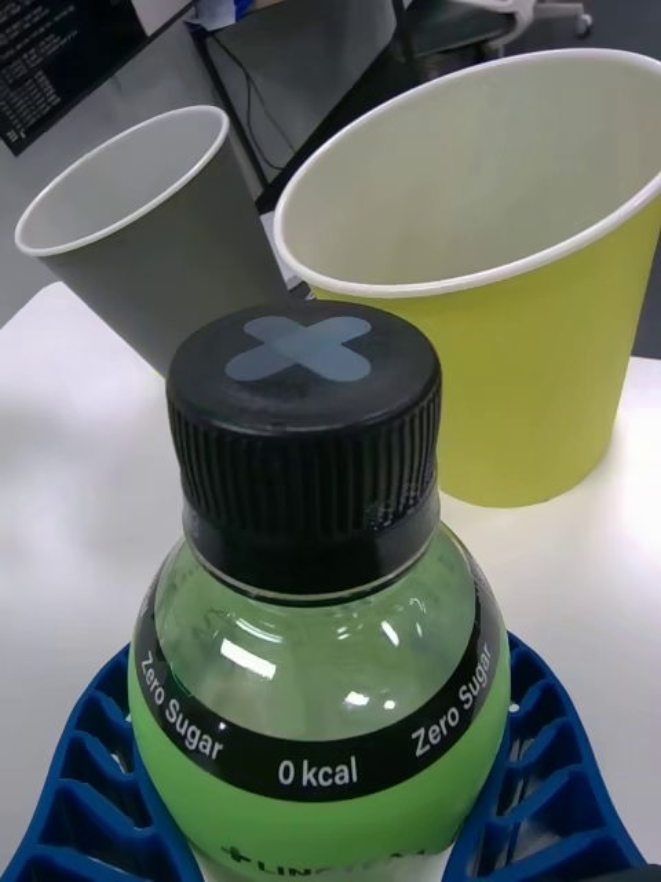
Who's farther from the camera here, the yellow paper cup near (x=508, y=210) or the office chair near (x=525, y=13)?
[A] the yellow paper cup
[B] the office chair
B
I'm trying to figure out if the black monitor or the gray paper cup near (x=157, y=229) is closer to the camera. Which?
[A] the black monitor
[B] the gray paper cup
B
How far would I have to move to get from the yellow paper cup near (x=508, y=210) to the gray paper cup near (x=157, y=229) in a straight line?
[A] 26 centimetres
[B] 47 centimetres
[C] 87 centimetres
A
